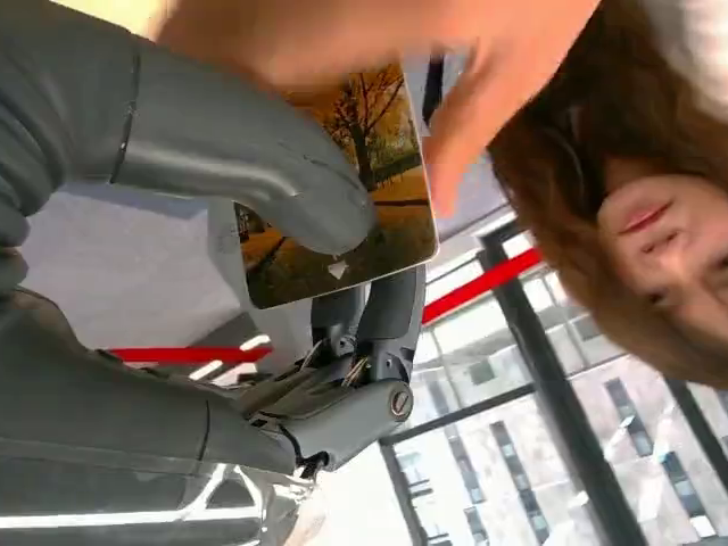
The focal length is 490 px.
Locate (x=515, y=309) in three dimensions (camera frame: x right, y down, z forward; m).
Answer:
(0.912, 0.223, 2.964)

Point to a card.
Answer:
(399, 222)

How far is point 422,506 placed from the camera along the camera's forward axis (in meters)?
3.09

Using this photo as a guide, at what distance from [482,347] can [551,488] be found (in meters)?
0.87

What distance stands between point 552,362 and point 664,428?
627mm

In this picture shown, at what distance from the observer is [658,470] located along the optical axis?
8.178ft

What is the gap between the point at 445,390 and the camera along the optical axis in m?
3.13

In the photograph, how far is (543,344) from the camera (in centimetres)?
285.9

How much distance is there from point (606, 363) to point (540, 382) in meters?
0.37

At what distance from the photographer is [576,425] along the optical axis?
8.913 feet

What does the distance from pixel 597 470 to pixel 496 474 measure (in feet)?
1.84

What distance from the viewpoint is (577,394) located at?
8.962 feet

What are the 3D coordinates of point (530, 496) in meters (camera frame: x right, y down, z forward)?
(0.951, 1.279, 2.792)

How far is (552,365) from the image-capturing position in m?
2.82

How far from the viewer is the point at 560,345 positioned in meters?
2.81
